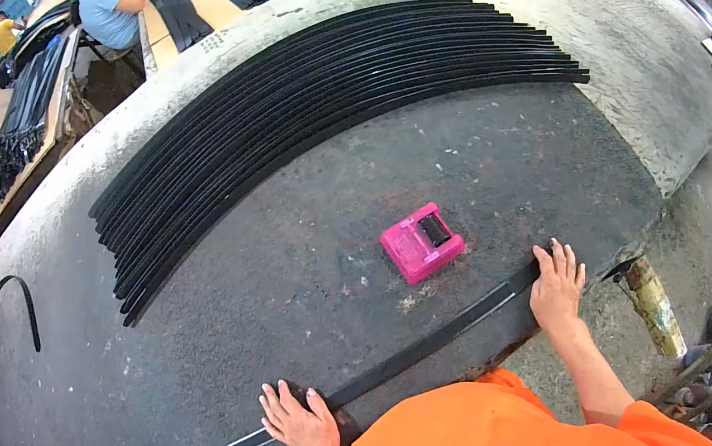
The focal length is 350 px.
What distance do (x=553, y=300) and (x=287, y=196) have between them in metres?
0.52

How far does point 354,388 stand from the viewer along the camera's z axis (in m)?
0.52

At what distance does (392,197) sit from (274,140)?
28.4 cm

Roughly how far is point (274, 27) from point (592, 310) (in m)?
1.65

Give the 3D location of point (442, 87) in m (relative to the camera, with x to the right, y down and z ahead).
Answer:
(0.189, -0.303, 0.701)

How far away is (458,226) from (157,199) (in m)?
0.65

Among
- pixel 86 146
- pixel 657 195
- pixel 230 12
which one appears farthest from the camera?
pixel 230 12

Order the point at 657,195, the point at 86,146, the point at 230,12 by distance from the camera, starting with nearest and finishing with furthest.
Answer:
the point at 657,195 < the point at 86,146 < the point at 230,12

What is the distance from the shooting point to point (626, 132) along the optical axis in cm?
68.8

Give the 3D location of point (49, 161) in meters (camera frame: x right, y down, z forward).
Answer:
(-1.260, -0.314, 0.984)

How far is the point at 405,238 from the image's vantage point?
0.56 metres

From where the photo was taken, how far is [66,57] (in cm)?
127.1

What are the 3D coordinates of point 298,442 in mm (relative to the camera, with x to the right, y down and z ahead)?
(-90, 334, 446)

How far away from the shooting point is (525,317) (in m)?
0.51

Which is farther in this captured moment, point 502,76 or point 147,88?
point 147,88

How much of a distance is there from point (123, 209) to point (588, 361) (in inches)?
39.38

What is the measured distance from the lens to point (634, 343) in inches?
46.19

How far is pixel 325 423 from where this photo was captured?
458 mm

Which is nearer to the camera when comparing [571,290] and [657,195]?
[571,290]

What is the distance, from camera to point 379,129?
0.70 m

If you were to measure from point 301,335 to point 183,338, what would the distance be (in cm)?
25.1

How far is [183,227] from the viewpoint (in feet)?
2.22

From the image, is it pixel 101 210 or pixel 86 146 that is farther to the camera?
pixel 86 146
